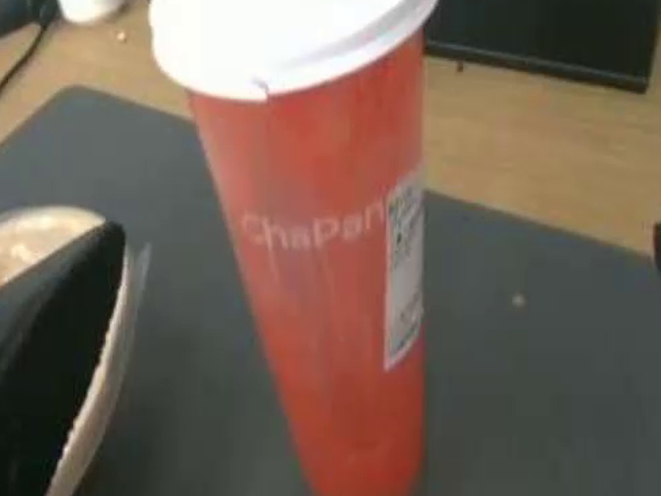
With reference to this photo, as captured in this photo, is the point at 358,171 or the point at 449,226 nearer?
the point at 358,171

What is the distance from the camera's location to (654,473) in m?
0.287

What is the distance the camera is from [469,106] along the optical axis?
0.471 meters

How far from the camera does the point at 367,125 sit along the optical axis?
0.186 meters

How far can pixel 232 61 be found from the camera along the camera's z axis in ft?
0.549

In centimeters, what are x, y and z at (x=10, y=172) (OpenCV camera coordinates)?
(-24.2, -4.3, 49.6)

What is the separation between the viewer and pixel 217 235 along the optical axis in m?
0.420

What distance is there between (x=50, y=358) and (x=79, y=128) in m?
0.464

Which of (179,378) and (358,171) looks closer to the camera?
(358,171)

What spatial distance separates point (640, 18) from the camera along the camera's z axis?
1.421ft

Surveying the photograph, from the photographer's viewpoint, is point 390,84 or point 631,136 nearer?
point 390,84

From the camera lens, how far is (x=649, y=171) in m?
0.406

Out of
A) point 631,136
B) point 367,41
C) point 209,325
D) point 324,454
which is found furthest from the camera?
point 631,136

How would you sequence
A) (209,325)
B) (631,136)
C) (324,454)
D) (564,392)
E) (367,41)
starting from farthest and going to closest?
(631,136), (209,325), (564,392), (324,454), (367,41)

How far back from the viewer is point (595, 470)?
0.291 metres

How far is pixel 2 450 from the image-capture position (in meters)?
0.085

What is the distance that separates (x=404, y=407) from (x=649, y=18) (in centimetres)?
29.8

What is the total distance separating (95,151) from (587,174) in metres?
0.353

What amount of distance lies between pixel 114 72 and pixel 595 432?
0.448m

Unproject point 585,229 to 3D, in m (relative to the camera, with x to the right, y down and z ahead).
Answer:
(0.149, -0.008, 0.382)

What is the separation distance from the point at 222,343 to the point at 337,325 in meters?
0.156

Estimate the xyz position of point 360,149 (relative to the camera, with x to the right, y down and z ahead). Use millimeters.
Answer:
(9, -21, 189)

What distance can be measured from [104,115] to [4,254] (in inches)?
8.33
